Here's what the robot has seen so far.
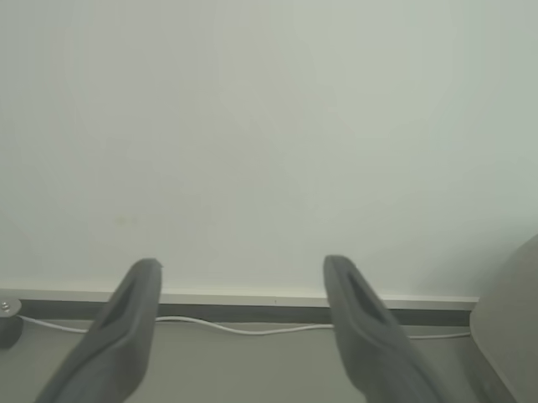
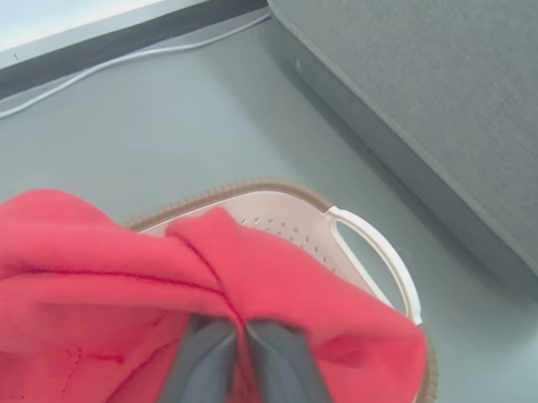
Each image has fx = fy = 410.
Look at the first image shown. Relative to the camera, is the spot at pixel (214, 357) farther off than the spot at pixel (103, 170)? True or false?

True.

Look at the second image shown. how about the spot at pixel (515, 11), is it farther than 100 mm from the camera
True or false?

True.

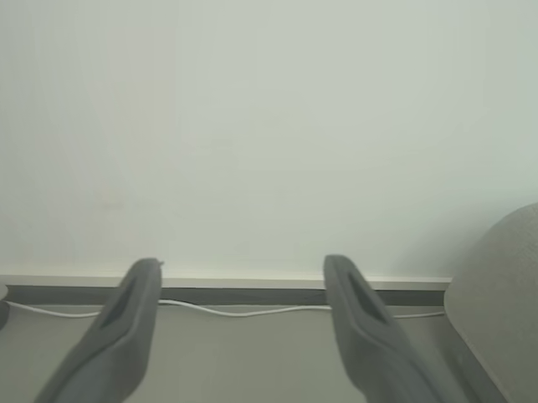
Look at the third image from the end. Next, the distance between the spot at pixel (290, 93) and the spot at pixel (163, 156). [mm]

They're about 189 mm apart.

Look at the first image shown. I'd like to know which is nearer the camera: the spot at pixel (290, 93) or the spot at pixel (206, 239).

The spot at pixel (290, 93) is nearer the lens.

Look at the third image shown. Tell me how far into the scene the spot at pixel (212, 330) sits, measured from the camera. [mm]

I'd say 699 mm.

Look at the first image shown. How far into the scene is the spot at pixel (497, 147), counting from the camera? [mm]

Maybe 617 mm.

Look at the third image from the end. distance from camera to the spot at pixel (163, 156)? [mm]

Maybe 555 mm.

